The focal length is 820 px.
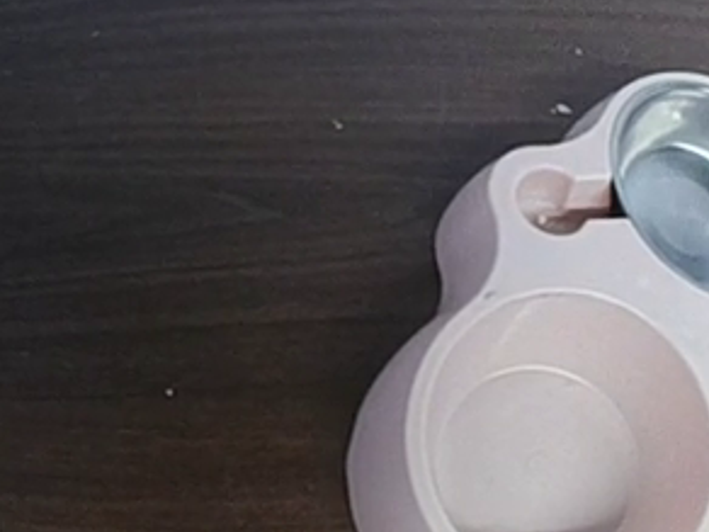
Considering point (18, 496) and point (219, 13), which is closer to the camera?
point (18, 496)

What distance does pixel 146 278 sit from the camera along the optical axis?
0.367 metres

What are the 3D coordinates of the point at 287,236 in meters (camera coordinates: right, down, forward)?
(-0.032, -0.014, 0.385)

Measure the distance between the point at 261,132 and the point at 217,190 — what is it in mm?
42

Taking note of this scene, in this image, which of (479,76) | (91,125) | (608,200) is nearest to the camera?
(608,200)

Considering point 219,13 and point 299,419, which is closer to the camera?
point 299,419

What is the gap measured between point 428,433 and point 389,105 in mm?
195

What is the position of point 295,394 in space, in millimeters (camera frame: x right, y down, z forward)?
(-25, 55, 349)

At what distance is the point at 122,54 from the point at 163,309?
15.9cm

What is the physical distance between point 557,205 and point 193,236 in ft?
0.556

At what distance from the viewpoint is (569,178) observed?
1.172 ft

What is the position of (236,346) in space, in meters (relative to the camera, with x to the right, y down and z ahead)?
(-0.052, 0.035, 0.357)

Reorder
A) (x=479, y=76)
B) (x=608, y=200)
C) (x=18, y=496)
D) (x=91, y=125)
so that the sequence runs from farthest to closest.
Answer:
1. (x=479, y=76)
2. (x=91, y=125)
3. (x=608, y=200)
4. (x=18, y=496)

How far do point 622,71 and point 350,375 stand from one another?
25.1 centimetres

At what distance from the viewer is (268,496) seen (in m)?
0.327

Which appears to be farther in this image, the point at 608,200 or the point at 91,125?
the point at 91,125

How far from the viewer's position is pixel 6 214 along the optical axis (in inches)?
14.75

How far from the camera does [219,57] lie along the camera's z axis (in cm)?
43.4

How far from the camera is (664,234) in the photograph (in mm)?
393

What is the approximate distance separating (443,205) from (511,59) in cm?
11.2

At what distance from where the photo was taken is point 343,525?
32.6 centimetres

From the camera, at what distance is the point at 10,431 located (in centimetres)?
32.6

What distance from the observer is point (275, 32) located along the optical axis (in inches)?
17.53
